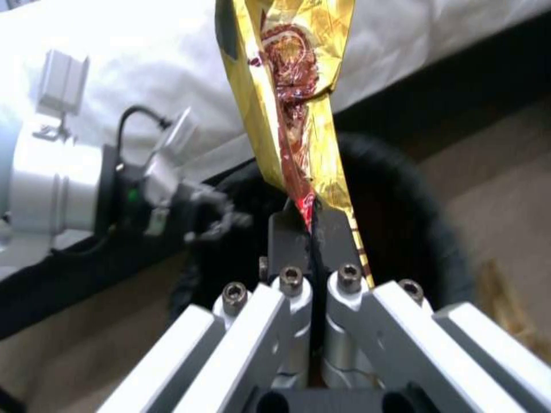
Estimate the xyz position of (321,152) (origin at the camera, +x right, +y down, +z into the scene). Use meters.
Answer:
(0.021, -0.019, 0.128)

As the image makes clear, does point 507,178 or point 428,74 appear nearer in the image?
point 428,74

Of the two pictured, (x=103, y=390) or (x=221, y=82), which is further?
(x=103, y=390)

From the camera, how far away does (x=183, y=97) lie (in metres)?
0.406

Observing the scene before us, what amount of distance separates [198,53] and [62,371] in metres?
0.687

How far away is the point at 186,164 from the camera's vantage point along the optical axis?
462 millimetres

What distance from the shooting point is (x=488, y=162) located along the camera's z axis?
2.740 ft

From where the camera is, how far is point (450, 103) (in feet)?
2.238

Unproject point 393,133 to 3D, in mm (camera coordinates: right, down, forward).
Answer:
(281, -132, 668)

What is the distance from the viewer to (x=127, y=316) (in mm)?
746

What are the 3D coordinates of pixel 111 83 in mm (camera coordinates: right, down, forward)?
(-219, -123, 369)

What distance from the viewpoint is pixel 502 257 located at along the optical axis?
637 mm

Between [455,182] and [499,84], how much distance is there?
0.704ft

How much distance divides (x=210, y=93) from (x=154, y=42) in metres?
0.088

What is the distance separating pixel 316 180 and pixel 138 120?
36.0 centimetres

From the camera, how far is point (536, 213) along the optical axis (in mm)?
691

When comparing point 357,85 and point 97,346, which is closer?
point 357,85

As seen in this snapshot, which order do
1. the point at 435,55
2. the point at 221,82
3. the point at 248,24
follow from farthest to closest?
1. the point at 435,55
2. the point at 221,82
3. the point at 248,24

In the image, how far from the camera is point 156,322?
0.718 metres

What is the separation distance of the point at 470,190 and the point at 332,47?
837mm

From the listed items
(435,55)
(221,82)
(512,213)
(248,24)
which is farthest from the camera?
(512,213)

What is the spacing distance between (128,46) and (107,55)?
0.029m

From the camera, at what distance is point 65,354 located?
0.713 meters
